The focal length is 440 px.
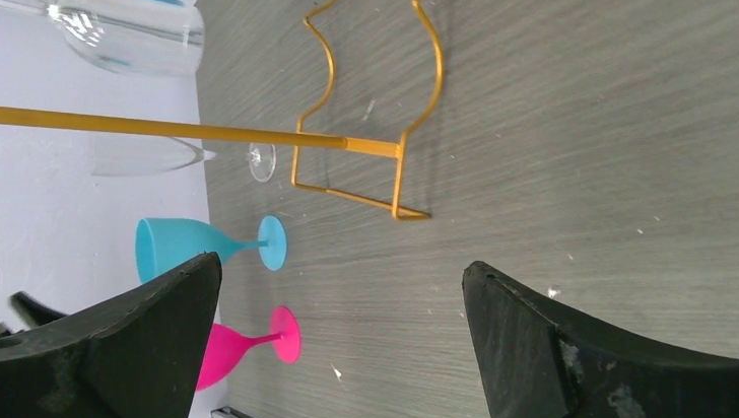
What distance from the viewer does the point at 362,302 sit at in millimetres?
458

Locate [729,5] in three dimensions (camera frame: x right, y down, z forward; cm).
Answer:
(18.5, -10.5, 23.8)

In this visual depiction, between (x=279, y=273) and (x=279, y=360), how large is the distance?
12.2 cm

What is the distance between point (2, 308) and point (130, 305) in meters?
0.705

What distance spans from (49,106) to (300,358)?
1.887 ft

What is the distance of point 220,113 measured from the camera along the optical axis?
0.700 metres

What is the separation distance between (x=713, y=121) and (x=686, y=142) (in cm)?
1.5

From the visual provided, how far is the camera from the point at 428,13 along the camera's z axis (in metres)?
0.382

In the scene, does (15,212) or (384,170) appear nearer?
(384,170)

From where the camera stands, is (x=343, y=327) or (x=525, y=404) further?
(x=343, y=327)

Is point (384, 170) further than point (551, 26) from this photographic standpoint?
Yes

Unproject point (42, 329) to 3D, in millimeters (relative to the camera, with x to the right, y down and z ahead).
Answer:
(-66, 24, 83)

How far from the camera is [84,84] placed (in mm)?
723

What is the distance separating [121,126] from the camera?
27.7 cm

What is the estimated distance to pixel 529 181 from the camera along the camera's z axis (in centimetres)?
32.0

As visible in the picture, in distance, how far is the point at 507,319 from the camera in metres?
0.110

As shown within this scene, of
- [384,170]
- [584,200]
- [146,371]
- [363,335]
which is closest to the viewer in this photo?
[146,371]

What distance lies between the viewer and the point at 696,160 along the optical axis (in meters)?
0.248

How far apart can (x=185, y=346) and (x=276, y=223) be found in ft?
1.533

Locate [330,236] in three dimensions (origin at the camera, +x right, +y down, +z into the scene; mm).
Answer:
(-45, 32, 496)

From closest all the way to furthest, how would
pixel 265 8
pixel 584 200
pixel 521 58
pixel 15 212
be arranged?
pixel 584 200, pixel 521 58, pixel 265 8, pixel 15 212

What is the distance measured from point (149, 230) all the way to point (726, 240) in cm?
47.9

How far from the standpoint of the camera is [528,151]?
319 millimetres
